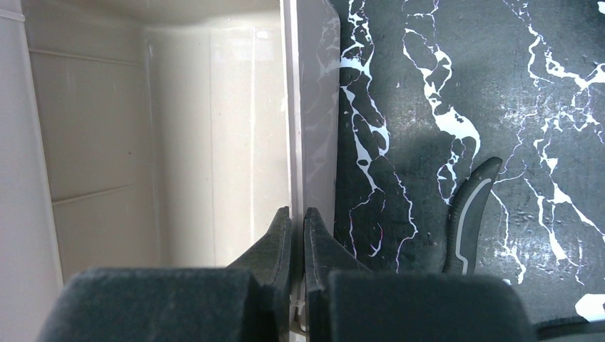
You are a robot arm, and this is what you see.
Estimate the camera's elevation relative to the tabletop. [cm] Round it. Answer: 22
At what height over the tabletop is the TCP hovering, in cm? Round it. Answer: 9
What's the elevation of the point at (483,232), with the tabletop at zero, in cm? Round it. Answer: 0
